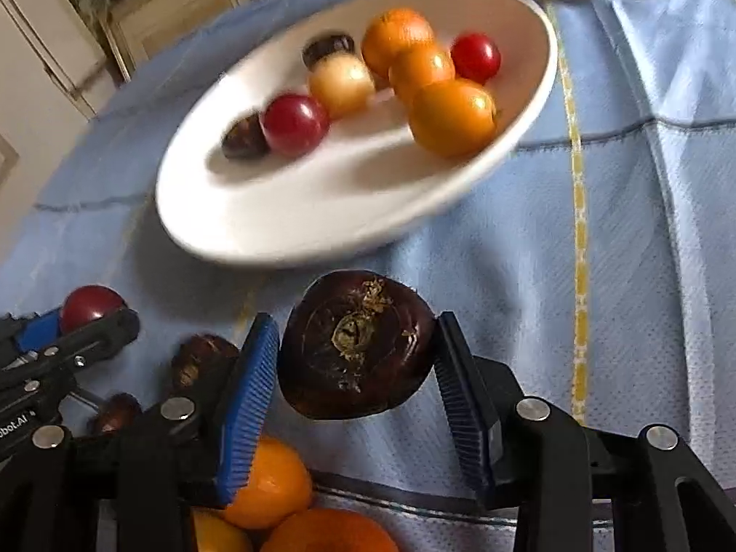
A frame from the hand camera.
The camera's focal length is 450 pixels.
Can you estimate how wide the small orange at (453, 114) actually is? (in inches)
Edge to edge, the small orange at (453, 114) spans 1.6 inches.
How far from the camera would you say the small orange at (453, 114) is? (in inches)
From where the picture was taken, the small orange at (453, 114) is about 7.6 inches away.
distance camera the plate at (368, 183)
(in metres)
The camera is separated from the plate at (368, 183) by 0.231 metres.
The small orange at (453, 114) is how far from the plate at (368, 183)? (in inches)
In the real scene, the plate at (368, 183) and the small orange at (453, 114) are separated by 2.4 inches, point to point.
